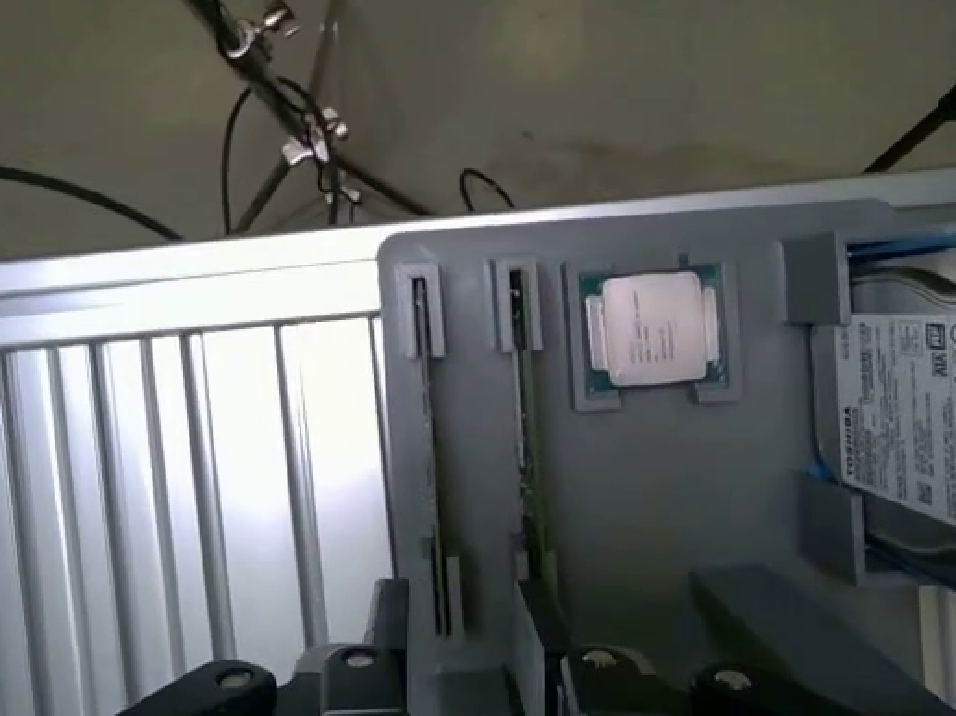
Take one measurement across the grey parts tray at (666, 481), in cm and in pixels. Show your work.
True size ~ 16.9 cm
Edges: (391, 485), (810, 456)
Apparent size = sqrt((810 - 391)**2 + (485 - 456)**2) = 420 px
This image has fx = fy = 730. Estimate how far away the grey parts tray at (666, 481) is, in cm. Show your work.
Distance from the camera = focal length * true size / apparent size = 730 * 16.9 / 420 = 29.4 cm
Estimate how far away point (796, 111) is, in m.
1.152
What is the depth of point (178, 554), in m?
0.306
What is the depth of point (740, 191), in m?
0.293
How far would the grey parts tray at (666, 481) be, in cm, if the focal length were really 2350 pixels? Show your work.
Distance from the camera = focal length * true size / apparent size = 2350 * 16.9 / 420 = 94.6 cm
